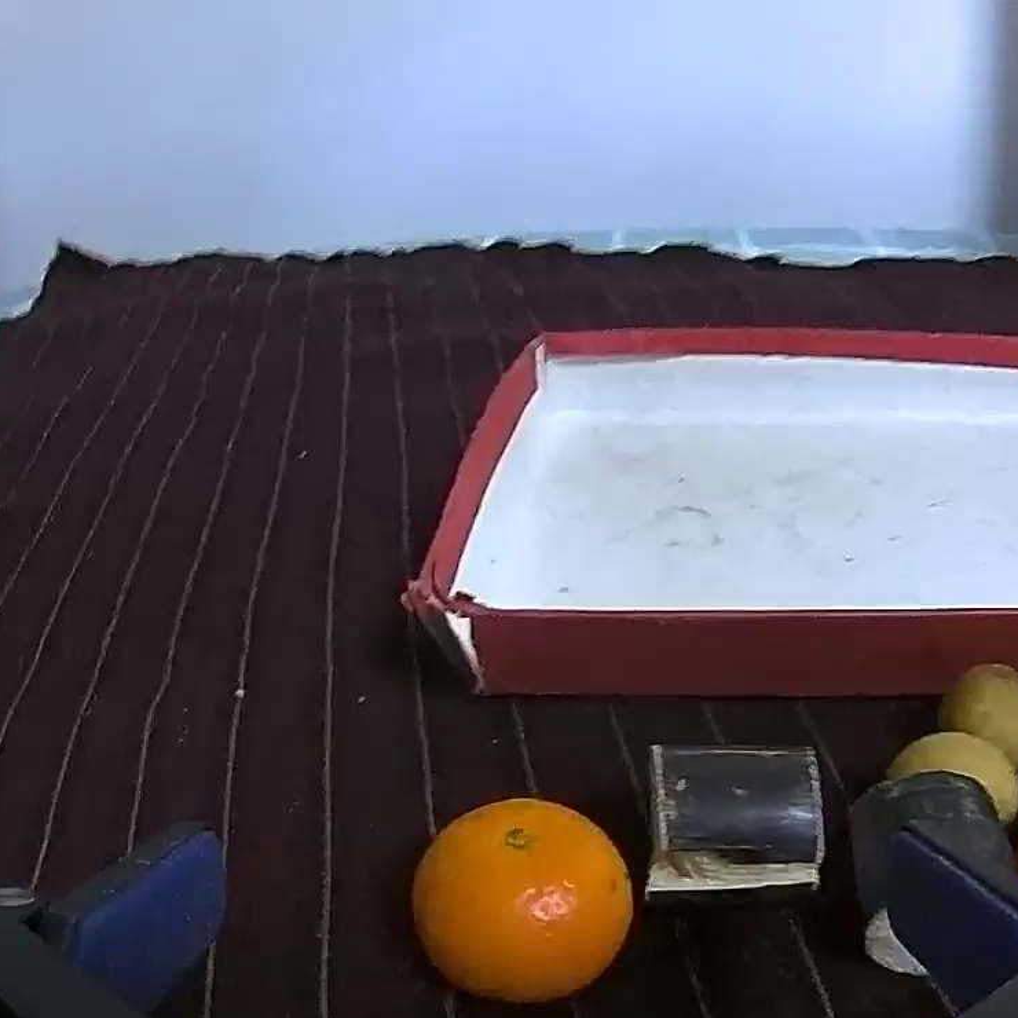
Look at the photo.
Prompt: For the slowest grab of the red-rimmed white tray seen at (672, 509), should the gripper parked at the right or left edge of the picture be used?
Response: left

Prompt: Looking at this photo directly, which side of the picture is the red-rimmed white tray seen at (672, 509) on, right or left?
Response: right

Prompt: Which image half, right or left, should the arm drop a lid in so it is on the other side from the part of the dark striped cloth seen at (105, 603)?
Response: right

